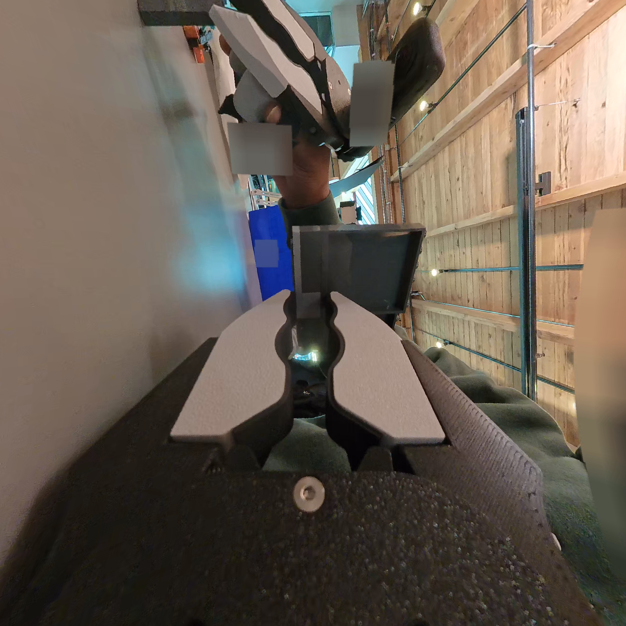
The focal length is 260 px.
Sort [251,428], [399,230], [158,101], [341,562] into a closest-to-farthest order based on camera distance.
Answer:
[341,562]
[251,428]
[399,230]
[158,101]

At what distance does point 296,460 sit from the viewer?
247 millimetres

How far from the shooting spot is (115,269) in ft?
0.31

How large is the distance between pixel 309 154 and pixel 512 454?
0.909ft

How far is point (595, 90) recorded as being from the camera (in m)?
2.07

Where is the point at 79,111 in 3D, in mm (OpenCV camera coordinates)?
(-80, -69, 90)

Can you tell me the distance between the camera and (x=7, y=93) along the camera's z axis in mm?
64

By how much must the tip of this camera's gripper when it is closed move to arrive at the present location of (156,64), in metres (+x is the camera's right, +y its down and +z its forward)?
(-0.101, -0.153, 0.028)

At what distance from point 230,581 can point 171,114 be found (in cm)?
25.0

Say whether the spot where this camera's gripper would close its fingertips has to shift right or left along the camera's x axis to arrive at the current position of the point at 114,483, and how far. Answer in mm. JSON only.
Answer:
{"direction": "left", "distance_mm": 39}

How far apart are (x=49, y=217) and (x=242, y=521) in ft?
0.29

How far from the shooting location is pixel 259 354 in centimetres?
8.6

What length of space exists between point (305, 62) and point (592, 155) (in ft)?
10.49

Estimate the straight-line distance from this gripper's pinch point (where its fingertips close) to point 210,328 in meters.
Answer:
0.09

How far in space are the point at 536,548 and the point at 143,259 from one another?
0.487ft

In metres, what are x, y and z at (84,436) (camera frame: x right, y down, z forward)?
(-0.061, 0.033, 0.070)

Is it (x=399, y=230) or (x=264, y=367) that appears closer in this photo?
(x=264, y=367)

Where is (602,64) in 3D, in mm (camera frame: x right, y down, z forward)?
(2219, -1909, 2014)

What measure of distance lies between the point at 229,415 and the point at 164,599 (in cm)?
3.3

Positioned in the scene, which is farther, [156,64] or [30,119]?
[156,64]

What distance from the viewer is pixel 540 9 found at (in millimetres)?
2370

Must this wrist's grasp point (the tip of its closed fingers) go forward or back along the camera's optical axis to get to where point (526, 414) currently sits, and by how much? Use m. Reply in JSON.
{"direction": "forward", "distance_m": 0.151}

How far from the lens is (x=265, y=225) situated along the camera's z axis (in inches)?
28.39

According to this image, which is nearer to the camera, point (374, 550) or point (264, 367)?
point (374, 550)

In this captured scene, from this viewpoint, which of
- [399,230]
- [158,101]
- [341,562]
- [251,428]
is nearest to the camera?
[341,562]

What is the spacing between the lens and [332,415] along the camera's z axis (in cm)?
7.2

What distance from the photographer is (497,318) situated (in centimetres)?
319.1
